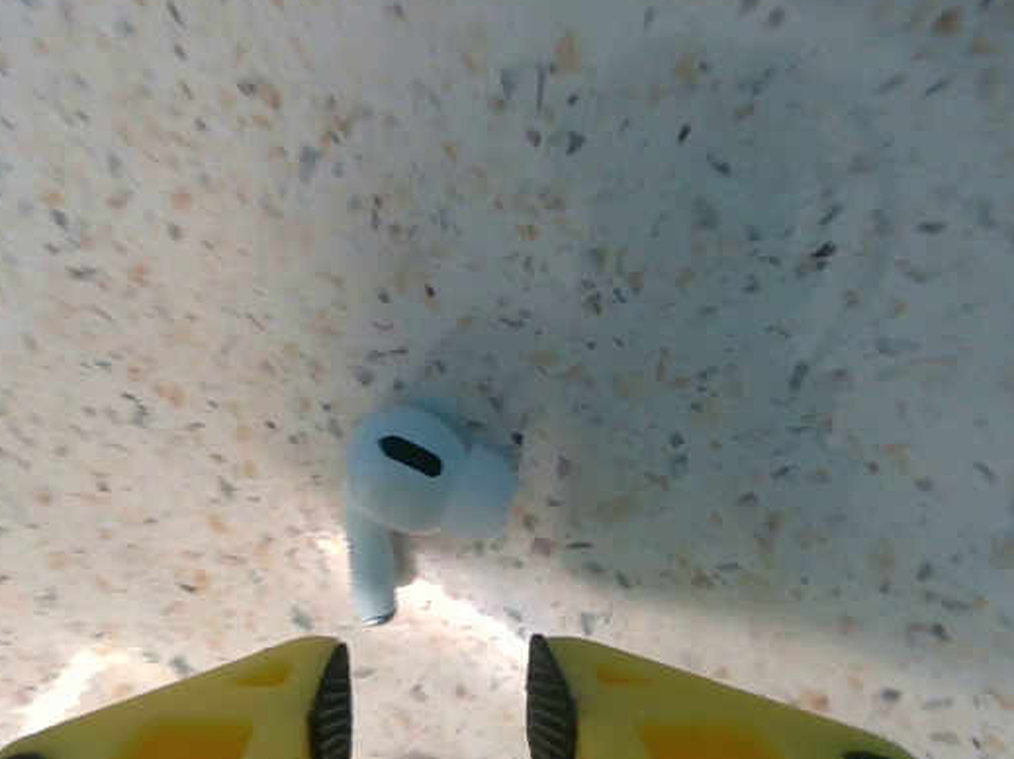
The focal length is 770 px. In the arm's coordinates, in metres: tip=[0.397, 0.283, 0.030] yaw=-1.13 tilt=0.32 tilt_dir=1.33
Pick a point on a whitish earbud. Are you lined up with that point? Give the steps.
Whitish earbud: at (414, 478)
Spot straight below the gripper: (469, 598)
Gap right in the picture ≈ -0.005 m
Gap up in the picture ≈ 0.022 m
Picture right, in the arm's axes = (cos(yaw), sin(yaw)) = (cos(-1.13), sin(-1.13)) = (0.427, -0.904)
Picture up, in the arm's axes = (-sin(yaw), cos(yaw)) = (0.904, 0.427)
Move = gap right × picture right + gap up × picture up = -0.005 × (0.427, -0.904) + 0.022 × (0.904, 0.427) = (0.018, 0.014) m
New position = tip + move = (0.397, 0.283) + (0.018, 0.014) = (0.415, 0.297) m
Distance to move = √(0.018² + 0.014²) = 0.023 m
Lined up (within 0.02 m)? 0.023 ≥ 0.02, so no
